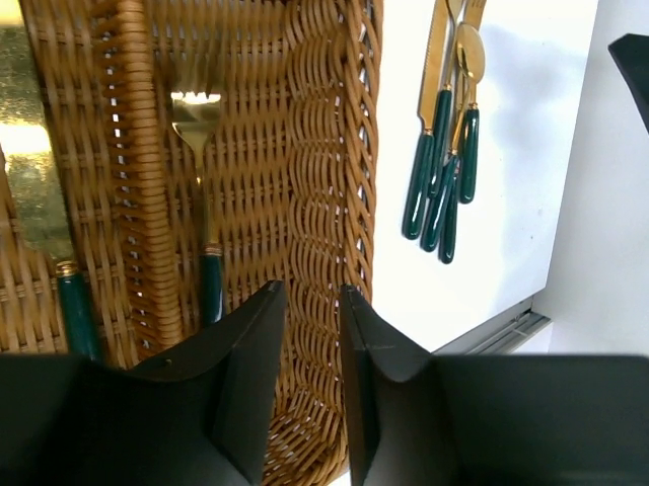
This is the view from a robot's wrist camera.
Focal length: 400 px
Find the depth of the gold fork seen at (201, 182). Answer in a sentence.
The gold fork seen at (201, 182) sits 19.5 cm from the camera.

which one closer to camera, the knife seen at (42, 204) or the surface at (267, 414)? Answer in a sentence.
Comparing the knife seen at (42, 204) with the surface at (267, 414), the nearer to the camera is the surface at (267, 414).

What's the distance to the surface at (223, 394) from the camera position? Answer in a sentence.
Measured from the camera, the surface at (223, 394) is 6.5 cm away.

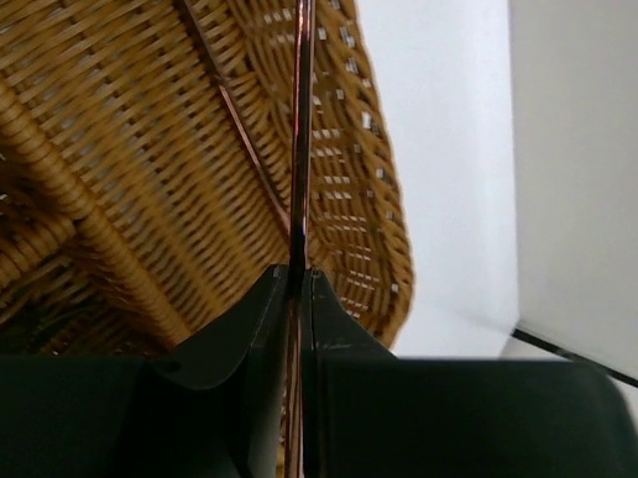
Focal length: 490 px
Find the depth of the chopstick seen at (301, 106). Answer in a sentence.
The chopstick seen at (301, 106) sits 12.4 cm from the camera.

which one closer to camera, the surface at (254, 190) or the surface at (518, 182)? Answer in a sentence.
Comparing the surface at (254, 190) with the surface at (518, 182), the nearer to the camera is the surface at (254, 190).

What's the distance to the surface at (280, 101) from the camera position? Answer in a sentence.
Measured from the camera, the surface at (280, 101) is 22.8 cm away.

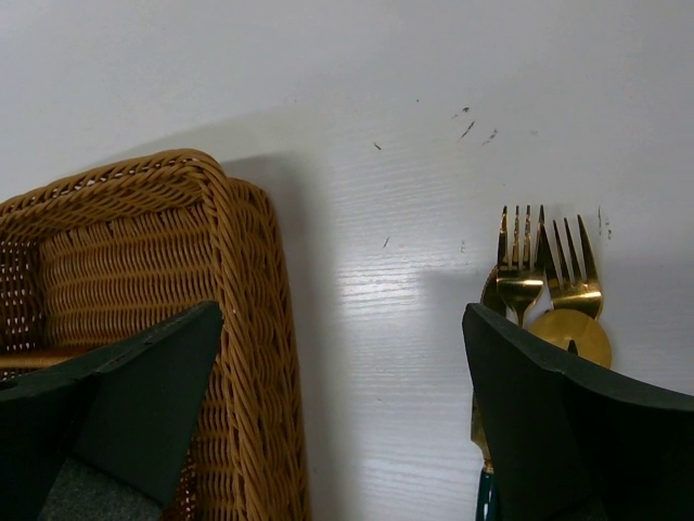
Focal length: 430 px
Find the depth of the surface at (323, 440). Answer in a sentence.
The surface at (323, 440) sits 28.0 cm from the camera.

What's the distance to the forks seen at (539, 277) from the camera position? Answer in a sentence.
Measured from the camera, the forks seen at (539, 277) is 22.3 cm away.

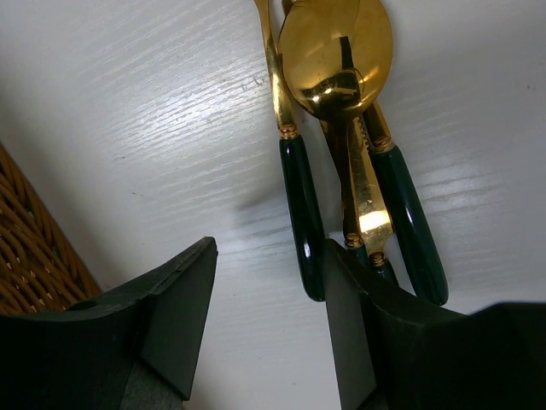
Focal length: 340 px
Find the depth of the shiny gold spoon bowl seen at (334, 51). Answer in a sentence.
The shiny gold spoon bowl seen at (334, 51) sits 11.4 cm from the camera.

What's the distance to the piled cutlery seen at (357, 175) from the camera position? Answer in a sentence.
Measured from the camera, the piled cutlery seen at (357, 175) is 13.7 cm away.

